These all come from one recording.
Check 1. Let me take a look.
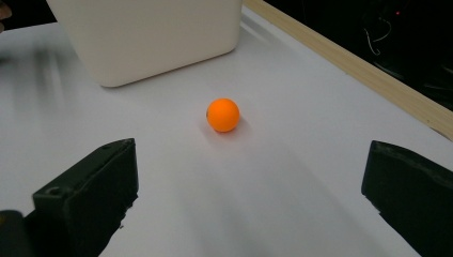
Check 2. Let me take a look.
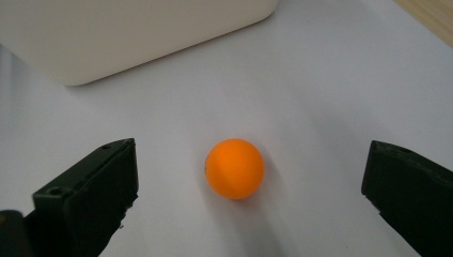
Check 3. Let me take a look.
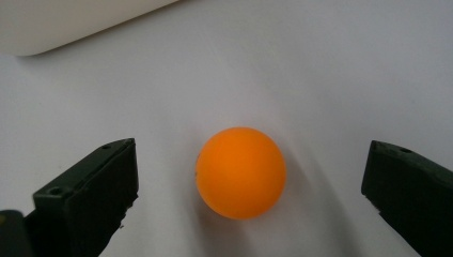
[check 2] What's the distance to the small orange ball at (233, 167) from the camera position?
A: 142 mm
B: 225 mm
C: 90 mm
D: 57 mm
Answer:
A
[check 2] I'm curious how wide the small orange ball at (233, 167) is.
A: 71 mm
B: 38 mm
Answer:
B
